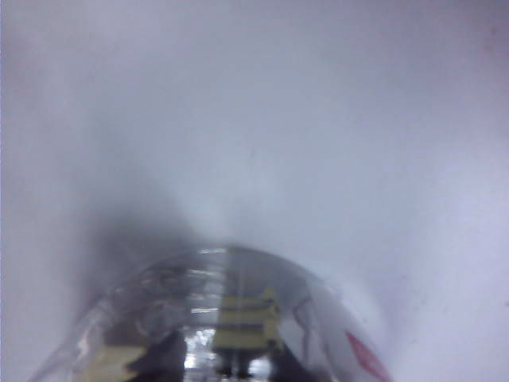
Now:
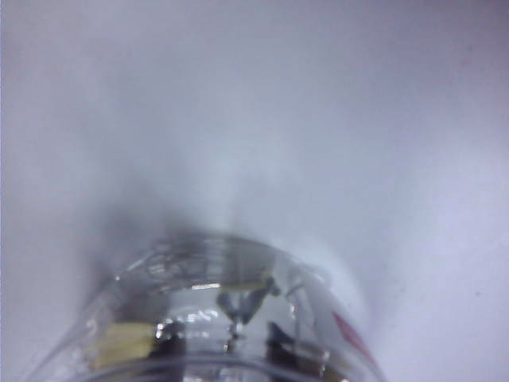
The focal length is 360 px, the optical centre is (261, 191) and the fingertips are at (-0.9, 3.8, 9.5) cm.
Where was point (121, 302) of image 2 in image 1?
[113, 322]
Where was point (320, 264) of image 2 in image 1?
[330, 275]
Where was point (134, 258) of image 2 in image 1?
[127, 273]
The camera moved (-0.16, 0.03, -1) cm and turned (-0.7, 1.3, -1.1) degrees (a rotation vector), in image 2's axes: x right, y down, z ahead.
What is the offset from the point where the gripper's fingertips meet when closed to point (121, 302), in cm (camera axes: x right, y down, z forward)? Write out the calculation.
Same point in image 1: (113, 322)
Lens distortion: small
Corrected for the turn = (113, 322) rotated by (0.7, -1.3, 1.1) degrees = (102, 315)
Shift in x = 102 - 121 = -19 px
Pixels from centre = 102 - 261 = -159 px
Depth = (focal length * move right - pixels from centre * move ahead) / shift = (360 * (-0.16) - (-159) * (-1)) / (-19) = (-57.6 - 159) / (-19) = -216.6 / (-19) = 11.4 cm
Right of the camera = (x - centre x) * depth / focal length = (121 - 261) * 11.4 / 360 = -4.4 cm
Down from the camera = (y - centre y) * depth / focal length = (302 - 191) * 11.4 / 360 = 3.5 cm
Offset = (right, down, depth) - fingertips = (-4.4, 3.5, 11.4) - (-0.9, 3.8, 9.5) = (-3.5, -0.3, 1.9) cm
Would the fingertips close on that exact spot? no
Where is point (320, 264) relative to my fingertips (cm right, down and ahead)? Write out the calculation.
Same point in image 1: (330, 275)
Lens distortion: small
Corrected for the turn = (330, 275) rotated by (0.7, -1.3, 1.1) degrees = (320, 271)
Shift in y = 271 - 264 = 7 px, too small to triangulate
Depth by eye: about 11.9 cm
Right of the camera = (x - centre x) * depth / focal length = (320 - 261) * 11.9 / 360 = 2.0 cm
Down from the camera = (y - centre y) * depth / focal length = (264 - 191) * 11.9 / 360 = 2.4 cm
Offset = (right, down, depth) - fingertips = (2.0, 2.4, 11.9) - (-0.9, 3.8, 9.5) = (2.9, -1.4, 2.4) cm
Would the fingertips close on that exact spot? no
